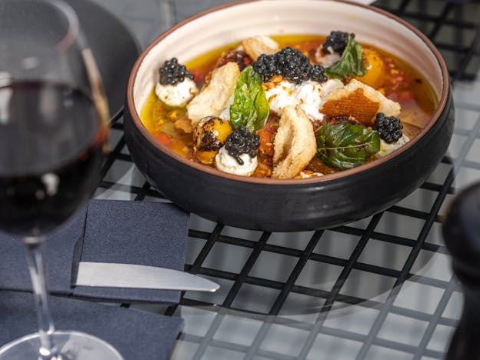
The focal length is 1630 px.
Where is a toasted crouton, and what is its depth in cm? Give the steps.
Pixel: (359, 102)
Opposite edges: (325, 100), (400, 106)
Apparent span = sqrt((400 - 325)^2 + (106 - 100)^2) = 75 px
Real span: about 4.9 cm
Depth = focal length * real span / apparent span = 1630 * 4.9 / 75 = 106.5 cm
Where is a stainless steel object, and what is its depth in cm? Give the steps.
Pixel: (141, 277)
Opposite edges: (78, 272), (219, 286)
Apparent span = sqrt((219 - 78)^2 + (286 - 272)^2) = 142 px
Real span: about 8.7 cm
Depth = focal length * real span / apparent span = 1630 * 8.7 / 142 = 99.9 cm
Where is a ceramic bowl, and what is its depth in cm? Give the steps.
Pixel: (288, 194)
Opposite edges: (125, 127), (452, 113)
Apparent span = sqrt((452 - 125)^2 + (127 - 113)^2) = 327 px
Real span: about 20.6 cm
Depth = focal length * real span / apparent span = 1630 * 20.6 / 327 = 102.7 cm
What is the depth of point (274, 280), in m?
1.002
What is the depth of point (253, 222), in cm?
100.4
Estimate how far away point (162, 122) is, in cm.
111.5
